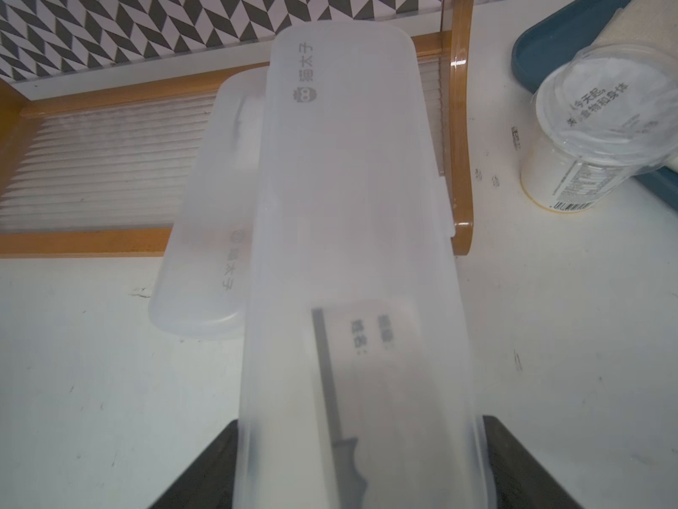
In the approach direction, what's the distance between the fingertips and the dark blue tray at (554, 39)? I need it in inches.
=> About 9.1 inches, forward only.
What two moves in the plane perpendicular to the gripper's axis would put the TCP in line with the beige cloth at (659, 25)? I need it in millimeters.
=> Move the gripper 214 millimeters right and 136 millimeters up.
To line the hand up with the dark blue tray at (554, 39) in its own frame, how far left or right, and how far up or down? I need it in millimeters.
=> You'd move 176 millimeters right and 137 millimeters up.
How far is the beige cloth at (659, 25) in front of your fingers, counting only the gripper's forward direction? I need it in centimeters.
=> Estimated 18.1 centimeters.
